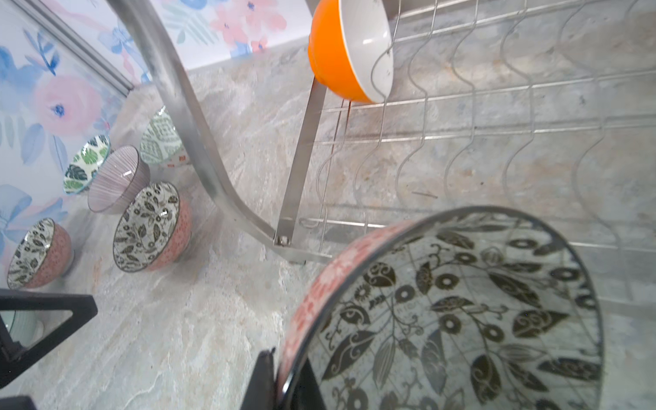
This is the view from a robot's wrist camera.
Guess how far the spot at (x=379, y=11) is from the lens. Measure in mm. 318 mm
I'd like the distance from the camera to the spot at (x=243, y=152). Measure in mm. 416 mm
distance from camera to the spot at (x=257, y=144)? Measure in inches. 16.2 in
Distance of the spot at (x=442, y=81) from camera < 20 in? yes
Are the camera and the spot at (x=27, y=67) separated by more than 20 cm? yes
